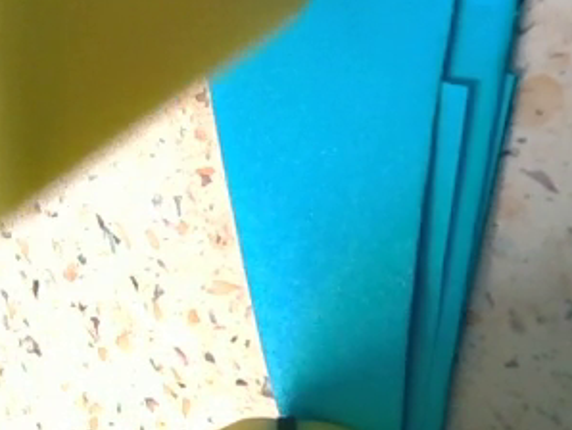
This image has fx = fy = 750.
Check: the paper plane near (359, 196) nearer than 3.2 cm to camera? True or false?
false

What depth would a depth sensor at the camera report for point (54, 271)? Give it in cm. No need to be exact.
About 13 cm.

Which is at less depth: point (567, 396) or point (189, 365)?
The nearer one is point (567, 396).

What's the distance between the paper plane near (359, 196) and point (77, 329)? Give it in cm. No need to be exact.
roughly 7 cm

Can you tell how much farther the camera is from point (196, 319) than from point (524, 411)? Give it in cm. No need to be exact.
3 cm more distance.

